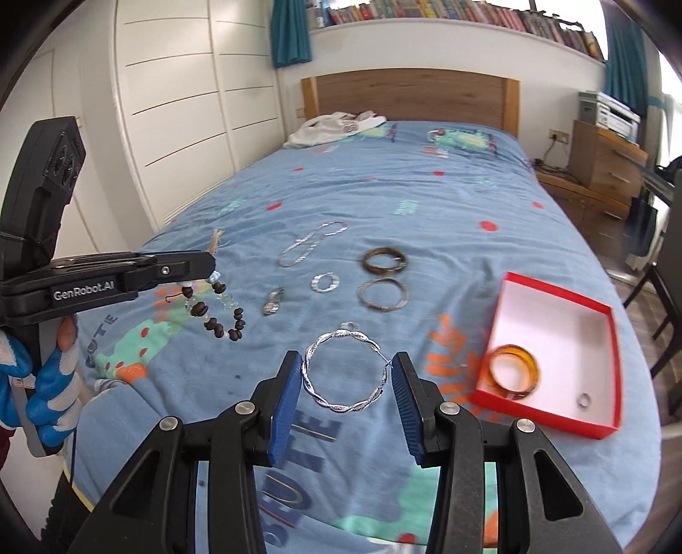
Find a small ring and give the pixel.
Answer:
[583,401]

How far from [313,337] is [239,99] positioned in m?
1.829

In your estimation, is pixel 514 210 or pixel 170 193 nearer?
pixel 514 210

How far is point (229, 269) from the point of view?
482mm

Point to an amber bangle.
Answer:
(513, 370)

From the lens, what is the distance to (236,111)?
1.354 m

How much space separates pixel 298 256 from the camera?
483 mm

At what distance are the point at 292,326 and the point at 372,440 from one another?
194 mm

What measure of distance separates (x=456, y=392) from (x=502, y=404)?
57 millimetres

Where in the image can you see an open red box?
[614, 341]

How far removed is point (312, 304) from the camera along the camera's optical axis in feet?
1.280

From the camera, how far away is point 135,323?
1.337 feet

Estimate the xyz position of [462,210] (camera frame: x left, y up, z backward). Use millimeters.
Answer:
(-285, 199, -586)

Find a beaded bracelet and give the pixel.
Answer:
(216, 309)

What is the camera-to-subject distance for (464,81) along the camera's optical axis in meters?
1.172

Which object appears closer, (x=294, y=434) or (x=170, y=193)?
(x=294, y=434)

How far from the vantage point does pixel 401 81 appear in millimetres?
1330

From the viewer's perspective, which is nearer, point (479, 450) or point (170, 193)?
point (479, 450)

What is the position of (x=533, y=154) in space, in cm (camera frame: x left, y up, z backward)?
(-131.1, 96.1, -131.3)

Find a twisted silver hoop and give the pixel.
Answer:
(344, 373)

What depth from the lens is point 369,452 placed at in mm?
227

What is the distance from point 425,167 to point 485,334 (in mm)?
761
